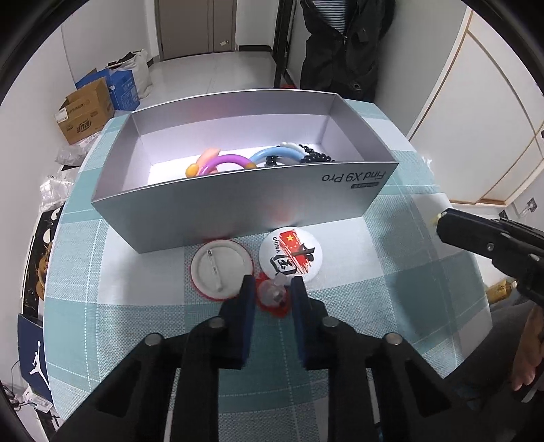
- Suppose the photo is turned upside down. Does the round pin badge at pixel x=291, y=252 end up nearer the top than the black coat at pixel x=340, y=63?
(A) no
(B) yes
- (B) yes
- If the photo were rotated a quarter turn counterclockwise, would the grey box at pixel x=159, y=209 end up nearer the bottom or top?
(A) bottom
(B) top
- (A) bottom
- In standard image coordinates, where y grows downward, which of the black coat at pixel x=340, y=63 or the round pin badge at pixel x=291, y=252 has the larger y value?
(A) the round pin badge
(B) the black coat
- (A) the round pin badge
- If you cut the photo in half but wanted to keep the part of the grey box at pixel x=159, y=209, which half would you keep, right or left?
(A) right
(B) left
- (B) left
